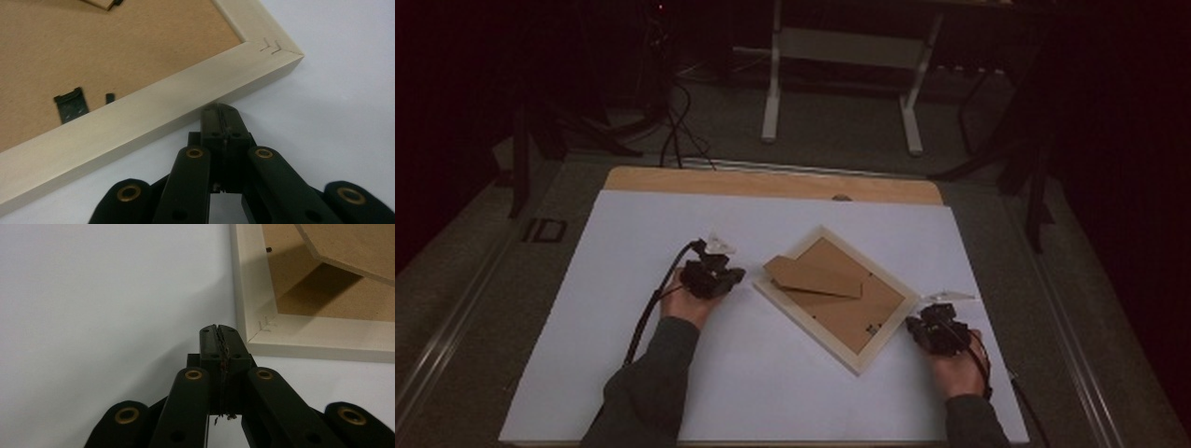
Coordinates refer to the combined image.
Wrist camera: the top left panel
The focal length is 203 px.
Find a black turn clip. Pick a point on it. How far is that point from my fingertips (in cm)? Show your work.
Where the fingertips would meet: pixel (213, 123), depth ≈ 11.2 cm
Black turn clip: pixel (70, 106), depth ≈ 11.2 cm
Forward = object depth - fingertip depth = 11.2 - 11.2 = 0.0 cm
Right of the fingertips ≈ -7.9 cm
Down from the fingertips ≈ -0.9 cm
Total distance = √(forward² + right² + down²) = √(0.0² + (-7.9)² + (-0.9)²) = 8.0 cm
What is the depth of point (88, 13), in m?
0.148
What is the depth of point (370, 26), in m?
0.137
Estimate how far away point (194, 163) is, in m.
0.065
